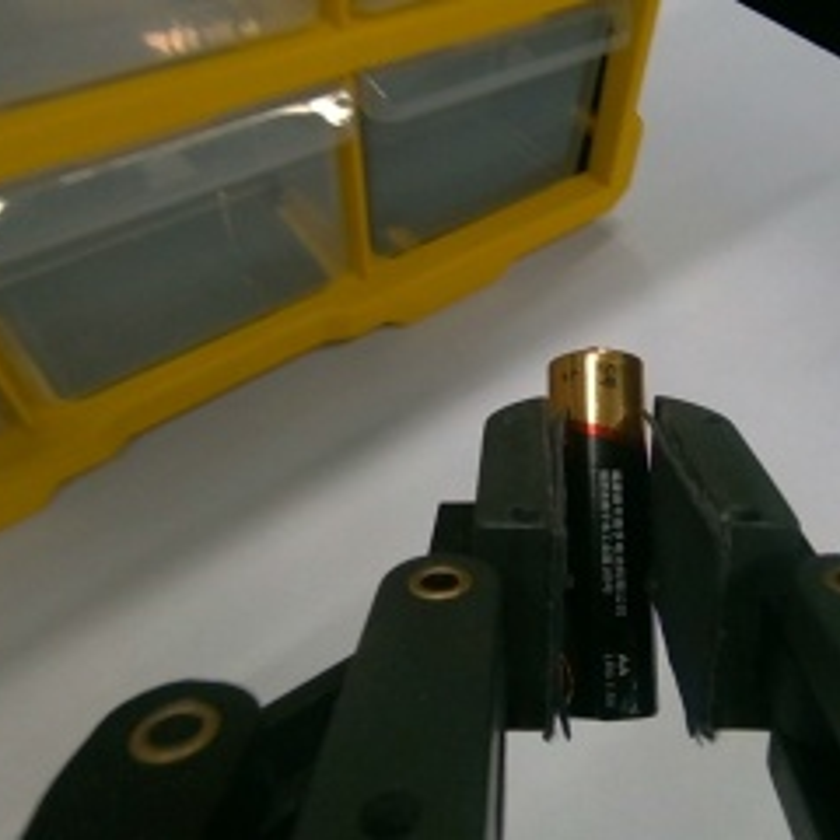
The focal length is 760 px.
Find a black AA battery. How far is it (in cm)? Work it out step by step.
Location: (596, 383)
Endpoints: (594, 350), (615, 717)
Size in the image = sqrt((615 - 594)**2 + (717 - 350)**2) = 368 px
Real size ~ 4.9 cm
Distance = focal length * real size / size in the image = 760 * 4.9 / 368 = 10.1 cm
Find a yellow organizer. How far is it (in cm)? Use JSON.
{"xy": [96, 218], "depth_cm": 19.3}
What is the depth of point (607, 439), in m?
0.10
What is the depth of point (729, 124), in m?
0.42
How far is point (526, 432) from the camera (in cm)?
9.7
